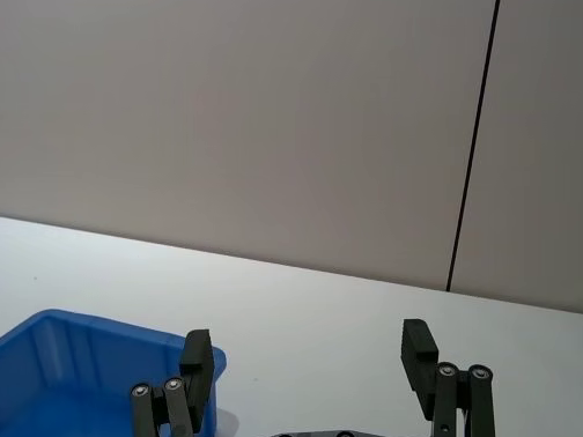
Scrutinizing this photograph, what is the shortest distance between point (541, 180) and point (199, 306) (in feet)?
1.332

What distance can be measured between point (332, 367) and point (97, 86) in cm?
46.9

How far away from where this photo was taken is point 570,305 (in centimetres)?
53.0

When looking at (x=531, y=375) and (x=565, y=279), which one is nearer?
(x=531, y=375)

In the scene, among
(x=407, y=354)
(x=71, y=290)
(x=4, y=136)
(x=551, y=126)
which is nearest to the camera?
(x=407, y=354)

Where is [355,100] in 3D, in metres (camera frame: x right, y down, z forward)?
(0.073, -0.135, 0.520)

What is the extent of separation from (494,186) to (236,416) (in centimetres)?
36.4

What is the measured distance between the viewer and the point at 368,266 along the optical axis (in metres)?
0.591

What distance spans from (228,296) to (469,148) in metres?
0.324

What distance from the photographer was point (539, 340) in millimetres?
481

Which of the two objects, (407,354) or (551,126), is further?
(551,126)

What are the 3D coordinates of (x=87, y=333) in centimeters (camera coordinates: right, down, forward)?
(-16.9, 9.5, 37.5)

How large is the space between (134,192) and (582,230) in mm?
569

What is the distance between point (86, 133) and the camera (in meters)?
0.640

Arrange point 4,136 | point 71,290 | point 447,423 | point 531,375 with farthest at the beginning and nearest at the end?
1. point 4,136
2. point 71,290
3. point 531,375
4. point 447,423

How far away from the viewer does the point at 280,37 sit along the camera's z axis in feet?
1.705

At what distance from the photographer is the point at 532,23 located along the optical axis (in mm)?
441

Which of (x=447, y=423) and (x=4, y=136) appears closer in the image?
(x=447, y=423)

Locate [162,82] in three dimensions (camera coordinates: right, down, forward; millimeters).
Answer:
(-164, -173, 580)

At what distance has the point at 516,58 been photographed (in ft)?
1.496

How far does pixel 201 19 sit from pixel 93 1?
14.9 cm

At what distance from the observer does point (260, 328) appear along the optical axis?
49.2 cm

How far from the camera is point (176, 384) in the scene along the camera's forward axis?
140 mm
